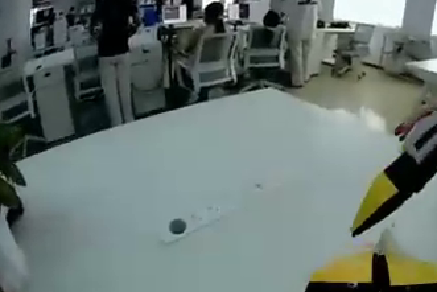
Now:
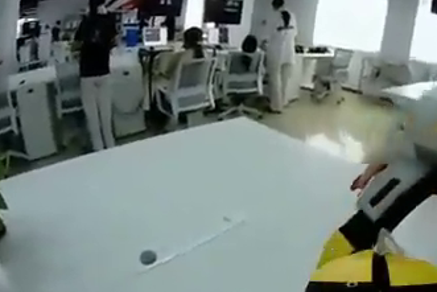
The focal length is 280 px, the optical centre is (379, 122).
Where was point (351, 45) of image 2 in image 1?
[373, 20]
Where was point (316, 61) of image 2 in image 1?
[336, 36]
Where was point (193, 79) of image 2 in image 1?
[214, 54]
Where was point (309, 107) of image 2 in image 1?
[330, 82]
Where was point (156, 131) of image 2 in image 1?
[177, 106]
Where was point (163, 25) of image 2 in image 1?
[182, 3]
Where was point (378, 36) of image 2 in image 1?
[399, 11]
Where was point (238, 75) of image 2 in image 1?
[259, 50]
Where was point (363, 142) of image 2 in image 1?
[384, 116]
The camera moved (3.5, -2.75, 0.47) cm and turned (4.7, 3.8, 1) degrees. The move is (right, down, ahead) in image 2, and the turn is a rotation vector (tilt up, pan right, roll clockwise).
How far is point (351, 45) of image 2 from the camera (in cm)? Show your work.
Same point in image 1: (373, 20)
Lens distortion: too large to triangulate
Depth ~ 526.5 cm
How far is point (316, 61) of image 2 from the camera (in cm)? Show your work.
Same point in image 1: (336, 36)
Lens distortion: small
With the camera's turn undone = (336, 36) rotated by (-4.7, -3.8, -1) degrees = (317, 61)
Parallax in x = 317 - 316 = 1 px, too small to triangulate
Depth ~ 460.0 cm
